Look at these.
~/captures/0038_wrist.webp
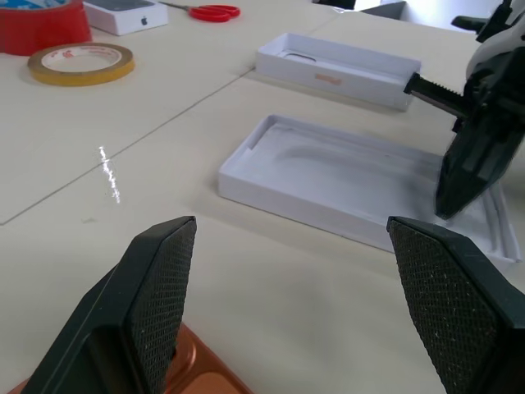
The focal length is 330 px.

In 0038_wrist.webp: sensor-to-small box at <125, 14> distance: 45 cm
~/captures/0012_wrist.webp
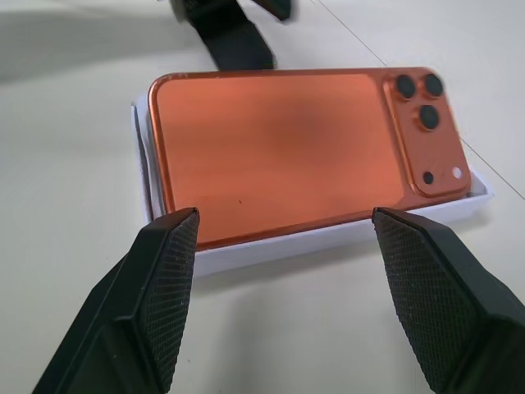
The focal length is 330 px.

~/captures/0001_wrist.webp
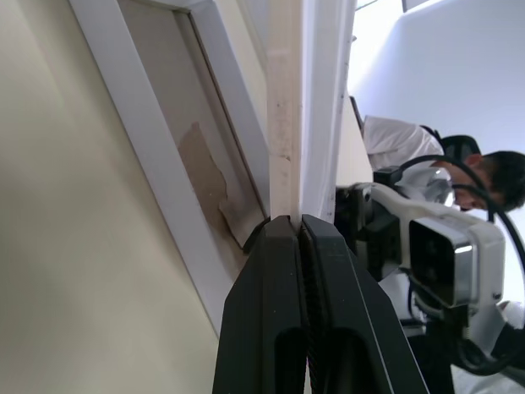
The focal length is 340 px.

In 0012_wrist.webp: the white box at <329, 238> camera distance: 15 cm
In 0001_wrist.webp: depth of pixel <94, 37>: 14 cm
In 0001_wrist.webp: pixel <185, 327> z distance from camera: 15 cm
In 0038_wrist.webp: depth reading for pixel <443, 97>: 21 cm
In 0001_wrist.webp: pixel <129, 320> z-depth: 13 cm
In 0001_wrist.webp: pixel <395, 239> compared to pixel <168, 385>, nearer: Pixel <168, 385>
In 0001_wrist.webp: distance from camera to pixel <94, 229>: 12 cm
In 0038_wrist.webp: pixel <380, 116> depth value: 32 cm
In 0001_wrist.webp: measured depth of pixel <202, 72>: 21 cm
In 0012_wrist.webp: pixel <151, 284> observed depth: 6 cm
